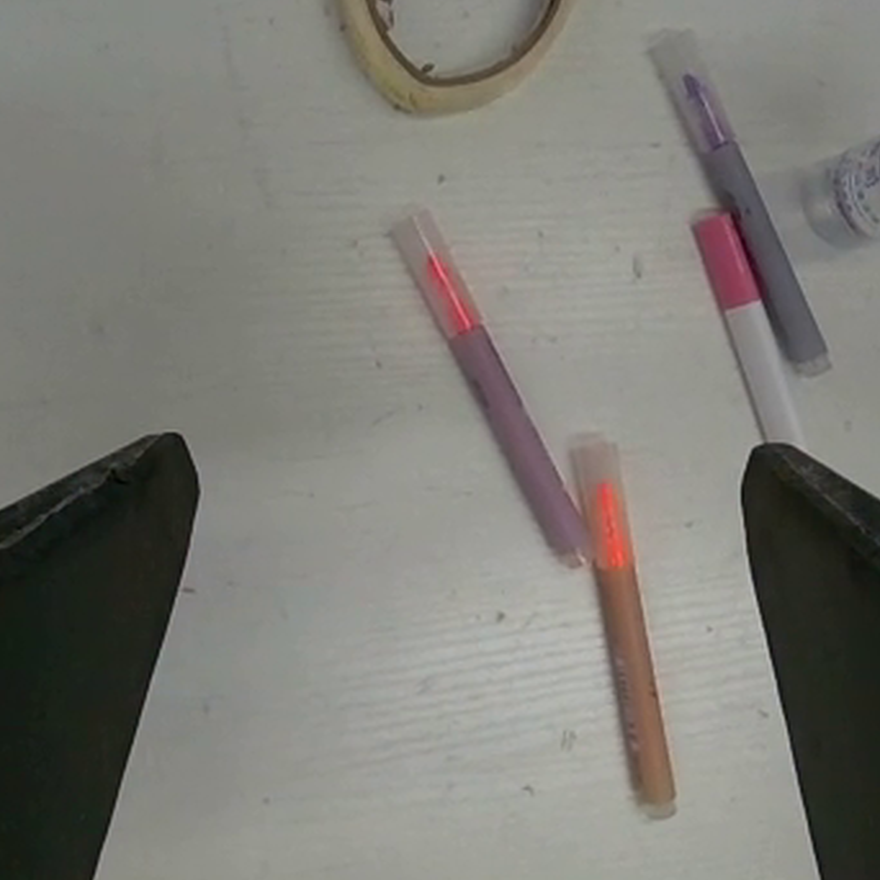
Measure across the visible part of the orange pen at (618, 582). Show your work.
Physical span ≈ 12.1 cm
Edges: (591, 438), (662, 815)
Span in pixels = √((662 − 591)² + (815 − 438)²) = 384 px
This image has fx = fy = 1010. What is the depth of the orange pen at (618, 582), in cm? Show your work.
Distance from the camera = focal length × physical span / span in pixels = 1010 × 12.1 / 384 = 31.8 cm
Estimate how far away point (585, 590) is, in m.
0.321
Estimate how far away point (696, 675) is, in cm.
32.6
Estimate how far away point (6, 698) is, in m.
0.097
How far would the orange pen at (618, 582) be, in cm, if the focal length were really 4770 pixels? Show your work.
Distance from the camera = focal length × physical span / span in pixels = 4770 × 12.1 / 384 = 150.3 cm
